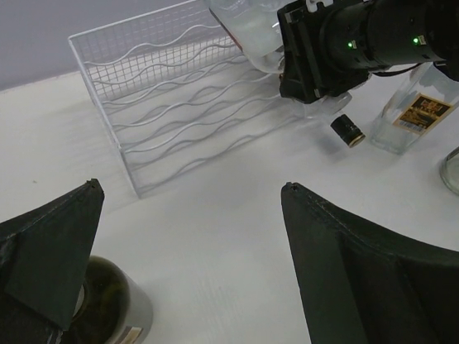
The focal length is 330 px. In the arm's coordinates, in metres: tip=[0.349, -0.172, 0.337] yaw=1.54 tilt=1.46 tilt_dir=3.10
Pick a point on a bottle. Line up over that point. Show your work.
Bottle: at (427, 97)
Going straight down, the gripper lands at: (190, 300)
Error right in the picture ≈ 0.311 m
Error up in the picture ≈ 0.226 m
Picture right, in the arm's axes = (cos(yaw), sin(yaw)) = (cos(1.54), sin(1.54)) = (0.031, 1.000)
Picture up, in the arm's axes = (-sin(yaw), cos(yaw)) = (-1.000, 0.031)
Move = error right × picture right + error up × picture up = 0.311 × (0.031, 1.000) + 0.226 × (-1.000, 0.031) = (-0.216, 0.318) m
Goal = tip + move = (0.349, -0.172) + (-0.216, 0.318) = (0.133, 0.146) m
Distance to move = √((-0.216)² + 0.318²) = 0.384 m
Already lined up (within 0.02 m)? 0.384 ≥ 0.02, so no
